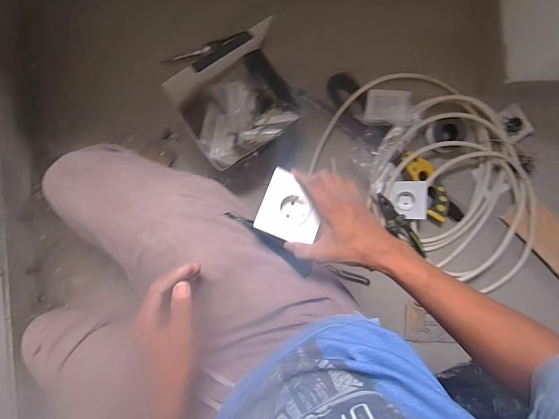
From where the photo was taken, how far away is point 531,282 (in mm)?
832

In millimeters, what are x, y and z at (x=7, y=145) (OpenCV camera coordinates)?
(-529, -124, 649)

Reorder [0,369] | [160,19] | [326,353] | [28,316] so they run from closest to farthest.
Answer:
[326,353]
[0,369]
[28,316]
[160,19]

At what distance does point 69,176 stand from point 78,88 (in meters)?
0.381

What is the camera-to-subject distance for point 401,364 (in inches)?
14.72

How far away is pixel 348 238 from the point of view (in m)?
0.397

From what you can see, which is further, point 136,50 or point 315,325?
point 136,50

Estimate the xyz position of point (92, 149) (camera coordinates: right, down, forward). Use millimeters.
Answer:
(-300, -97, 533)

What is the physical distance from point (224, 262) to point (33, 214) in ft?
1.699

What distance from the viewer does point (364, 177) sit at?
0.735 meters

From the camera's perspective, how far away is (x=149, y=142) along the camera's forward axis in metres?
0.729

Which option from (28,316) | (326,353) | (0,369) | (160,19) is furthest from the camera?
(160,19)

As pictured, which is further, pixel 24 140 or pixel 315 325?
pixel 24 140

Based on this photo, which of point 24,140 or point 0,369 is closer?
point 0,369

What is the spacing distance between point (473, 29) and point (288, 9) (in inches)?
16.65

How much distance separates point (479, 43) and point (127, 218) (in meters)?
0.833

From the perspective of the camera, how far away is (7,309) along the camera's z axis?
0.616 metres

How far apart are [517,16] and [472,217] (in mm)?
454

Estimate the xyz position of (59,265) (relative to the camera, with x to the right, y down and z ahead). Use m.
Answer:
(-0.475, 0.121, 0.717)

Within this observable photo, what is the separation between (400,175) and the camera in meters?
0.751

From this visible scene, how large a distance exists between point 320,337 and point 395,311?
0.459 m

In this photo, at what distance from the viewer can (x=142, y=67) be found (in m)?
0.745

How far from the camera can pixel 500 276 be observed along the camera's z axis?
2.632 feet
